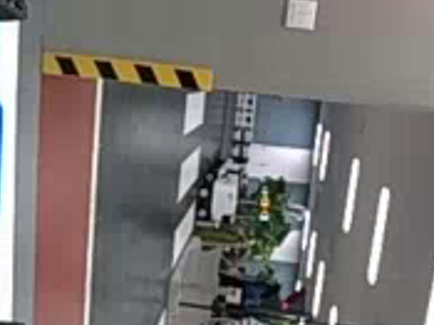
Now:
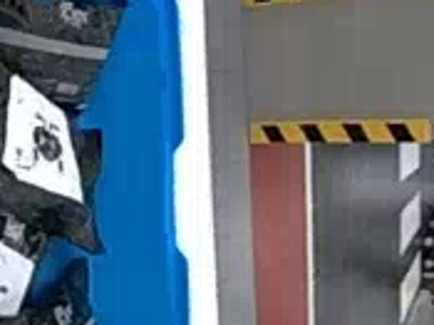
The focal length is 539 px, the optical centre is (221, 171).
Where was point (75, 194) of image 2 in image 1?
out of view
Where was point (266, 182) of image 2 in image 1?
[55, 115]
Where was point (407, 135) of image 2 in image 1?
[193, 82]
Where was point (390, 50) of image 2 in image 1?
[185, 2]
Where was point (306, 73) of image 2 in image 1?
[105, 10]
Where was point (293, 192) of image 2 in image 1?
[82, 129]
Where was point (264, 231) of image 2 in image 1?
[49, 164]
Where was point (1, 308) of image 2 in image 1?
out of view
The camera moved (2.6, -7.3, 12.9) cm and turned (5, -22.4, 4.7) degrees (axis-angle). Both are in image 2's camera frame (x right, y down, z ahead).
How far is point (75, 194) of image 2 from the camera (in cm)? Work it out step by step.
In image 1: out of view, so can't triangulate
Depth by eye: about 31.2 cm
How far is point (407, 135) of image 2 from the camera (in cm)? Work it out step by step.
In image 1: (193, 82)
Lens distortion: small
Without the rotation = (193, 82) rotated by (-5, 22.4, -4.7) degrees = (404, 120)
Parallax in y = 120 - 135 = -15 px
Pixels from centre = 120 - 171 = -51 px
Depth = (focal length * move down - pixels from centre * move ahead) / parallax = (539 * (-7.3) - (-51) * 12.9) / (-15) = (-3934.7 - (-657.9)) / (-15) = -3276.8 / (-15) = 218.5 cm
